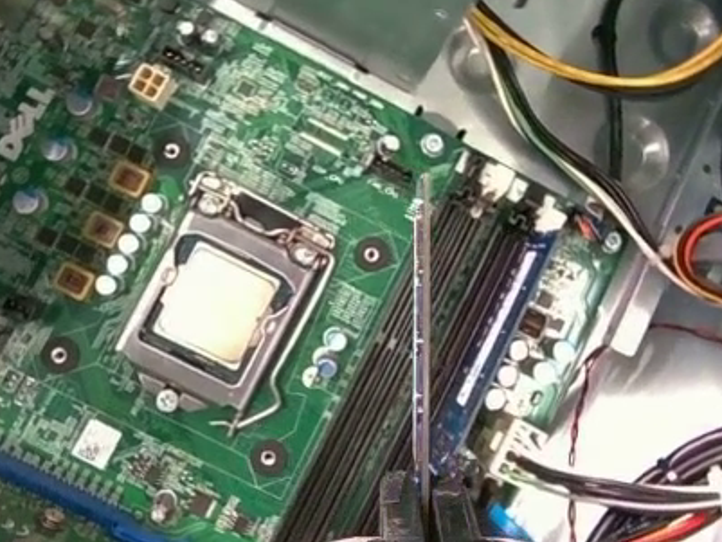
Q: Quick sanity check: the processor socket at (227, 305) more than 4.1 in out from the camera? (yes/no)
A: yes
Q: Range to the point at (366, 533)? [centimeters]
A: approximately 23.9 cm
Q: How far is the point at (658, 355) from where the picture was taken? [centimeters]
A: approximately 27.0 cm
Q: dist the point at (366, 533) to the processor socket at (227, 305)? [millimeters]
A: approximately 87 mm
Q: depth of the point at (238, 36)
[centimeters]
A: approximately 24.1 cm
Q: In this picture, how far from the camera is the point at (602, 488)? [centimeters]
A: approximately 20.4 cm
